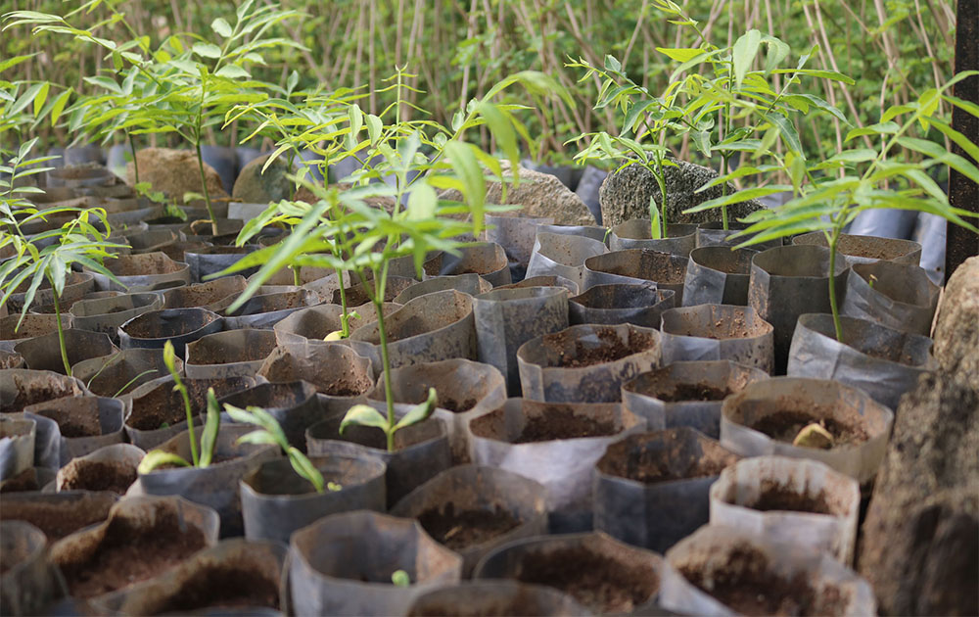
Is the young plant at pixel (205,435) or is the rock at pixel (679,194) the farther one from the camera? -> The rock
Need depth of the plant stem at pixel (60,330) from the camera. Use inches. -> 44.7 inches
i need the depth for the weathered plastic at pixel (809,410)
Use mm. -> 939 millimetres
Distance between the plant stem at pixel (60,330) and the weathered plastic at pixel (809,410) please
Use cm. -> 62.2 centimetres
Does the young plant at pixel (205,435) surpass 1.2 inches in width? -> Yep
